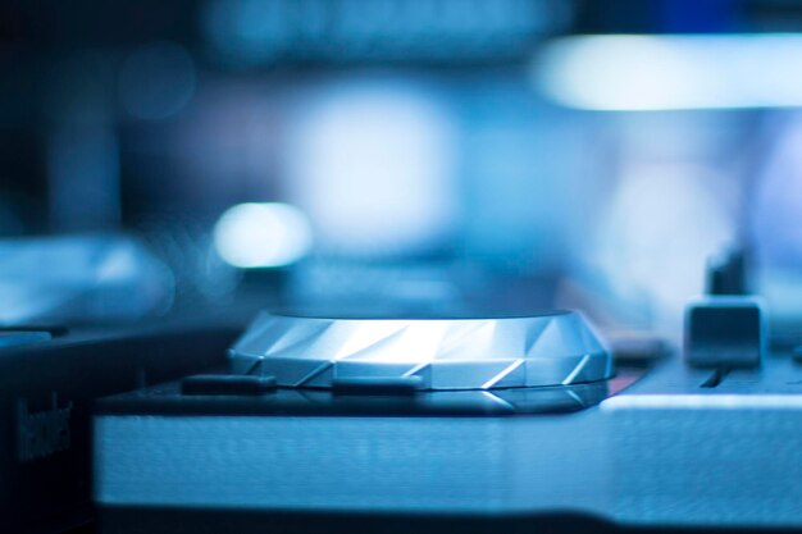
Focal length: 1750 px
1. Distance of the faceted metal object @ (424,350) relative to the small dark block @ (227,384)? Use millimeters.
About 64 mm.
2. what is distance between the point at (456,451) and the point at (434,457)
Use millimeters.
About 7 mm.
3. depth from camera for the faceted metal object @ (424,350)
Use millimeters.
About 560 mm.
